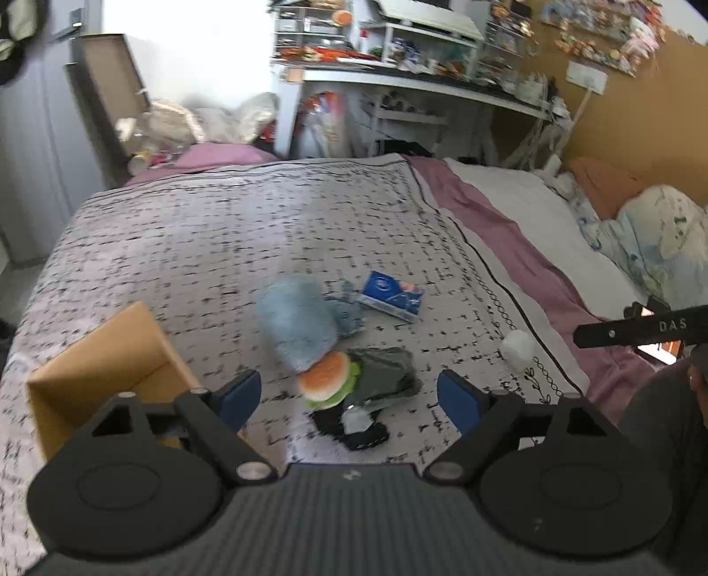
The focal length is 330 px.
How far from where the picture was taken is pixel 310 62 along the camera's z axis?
0.69 metres

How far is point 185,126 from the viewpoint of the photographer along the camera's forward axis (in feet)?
2.35

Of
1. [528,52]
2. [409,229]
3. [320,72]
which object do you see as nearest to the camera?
[409,229]

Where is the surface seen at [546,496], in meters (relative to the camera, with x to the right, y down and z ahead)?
(0.037, 0.038, 0.045)

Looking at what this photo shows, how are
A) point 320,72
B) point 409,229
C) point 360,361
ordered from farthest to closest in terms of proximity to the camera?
point 320,72 > point 409,229 > point 360,361

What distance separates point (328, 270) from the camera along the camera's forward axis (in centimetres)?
44.4

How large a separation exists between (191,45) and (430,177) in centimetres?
90.8

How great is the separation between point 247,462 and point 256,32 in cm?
119.9

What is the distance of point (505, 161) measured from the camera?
1.19m

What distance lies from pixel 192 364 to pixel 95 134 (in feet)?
2.36

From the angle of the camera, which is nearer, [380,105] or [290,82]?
[290,82]

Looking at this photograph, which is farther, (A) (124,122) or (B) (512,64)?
(B) (512,64)

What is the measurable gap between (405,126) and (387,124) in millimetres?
76

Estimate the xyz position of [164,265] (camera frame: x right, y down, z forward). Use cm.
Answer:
(-27.7, -4.4, 43.5)

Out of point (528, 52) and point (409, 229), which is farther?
point (528, 52)

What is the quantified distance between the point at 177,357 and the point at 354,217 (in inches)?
15.40

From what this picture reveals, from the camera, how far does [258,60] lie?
2.872 ft

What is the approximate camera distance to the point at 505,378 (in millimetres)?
348

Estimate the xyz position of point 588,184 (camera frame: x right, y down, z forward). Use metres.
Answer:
(0.648, -0.301, 0.686)

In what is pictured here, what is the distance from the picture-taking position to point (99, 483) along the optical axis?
0.141 ft

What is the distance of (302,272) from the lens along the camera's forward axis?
43.4cm

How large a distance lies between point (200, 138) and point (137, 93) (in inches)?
17.37

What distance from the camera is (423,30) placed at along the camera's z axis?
74.0cm
